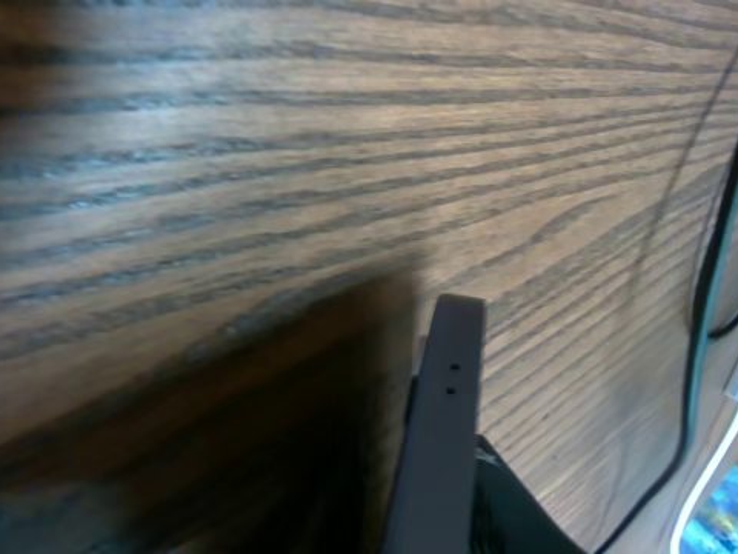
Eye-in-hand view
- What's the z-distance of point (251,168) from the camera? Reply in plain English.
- From where the picture was taken, point (251,168) is about 6 centimeters away.
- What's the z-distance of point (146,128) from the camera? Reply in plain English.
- From where the picture was taken, point (146,128) is about 5 centimeters away.
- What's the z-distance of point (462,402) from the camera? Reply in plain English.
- From where the picture was taken, point (462,402) is about 7 centimeters away.
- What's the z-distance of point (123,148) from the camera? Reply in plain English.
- From where the picture was taken, point (123,148) is about 5 centimeters away.
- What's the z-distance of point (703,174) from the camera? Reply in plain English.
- From where the picture was taken, point (703,174) is about 15 centimeters away.
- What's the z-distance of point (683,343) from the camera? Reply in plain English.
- From where the picture was taken, point (683,343) is about 23 centimeters away.
